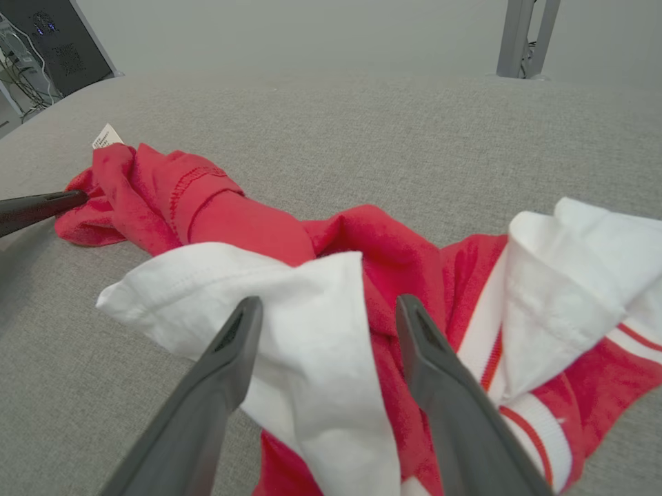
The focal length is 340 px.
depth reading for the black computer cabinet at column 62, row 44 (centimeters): 149.5
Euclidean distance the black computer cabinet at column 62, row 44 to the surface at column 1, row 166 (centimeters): 159.1
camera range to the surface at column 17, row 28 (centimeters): 131.9
